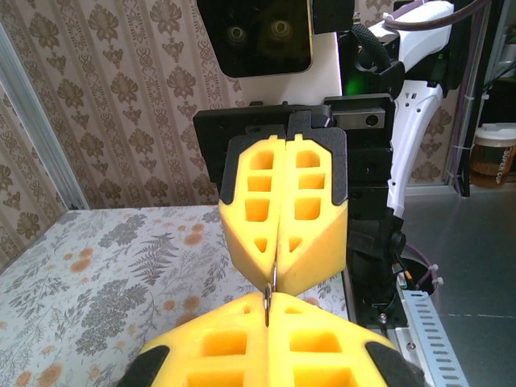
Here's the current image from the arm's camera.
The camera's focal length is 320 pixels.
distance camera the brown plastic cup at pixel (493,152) 67.6 cm.
